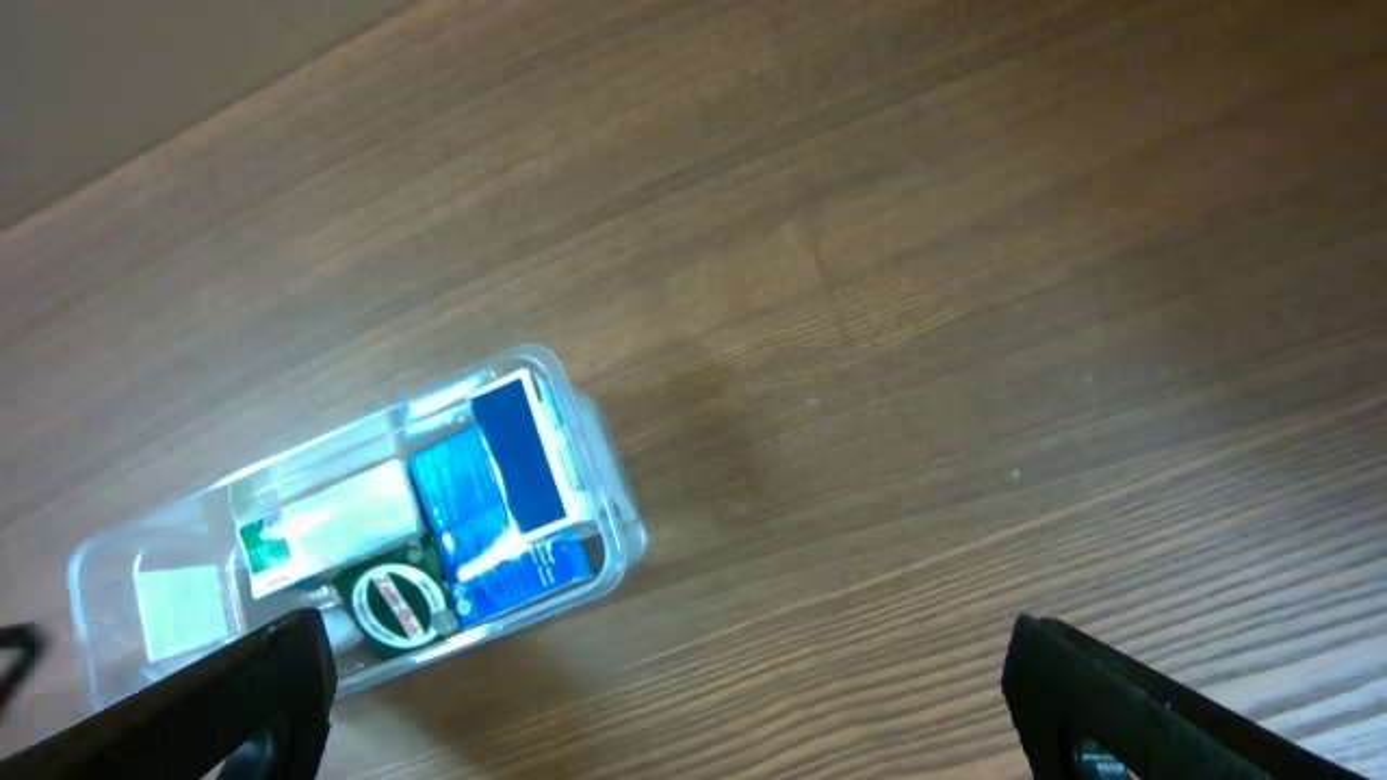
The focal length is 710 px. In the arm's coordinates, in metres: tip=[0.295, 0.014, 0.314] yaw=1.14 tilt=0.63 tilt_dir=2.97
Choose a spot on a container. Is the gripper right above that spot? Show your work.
Container: at (358, 529)
Going straight down, the gripper lands at: (792, 542)
Error right in the image ≈ -0.265 m
Error up in the image ≈ 0.005 m
Image right, in the arm's axes = (cos(yaw), sin(yaw)) = (cos(1.14), sin(1.14)) = (0.418, 0.909)
Image up, in the arm's axes = (-sin(yaw), cos(yaw)) = (-0.909, 0.418)
Move = error right · image right + error up · image up = -0.265 · (0.418, 0.909) + 0.005 · (-0.909, 0.418) = (-0.115, -0.239) m
New position = tip + move = (0.295, 0.014) + (-0.115, -0.239) = (0.180, -0.225) m
Distance to move = √((-0.115)² + (-0.239)²) = 0.265 m
Lined up (within 0.02 m)? 0.265 ≥ 0.02, so no
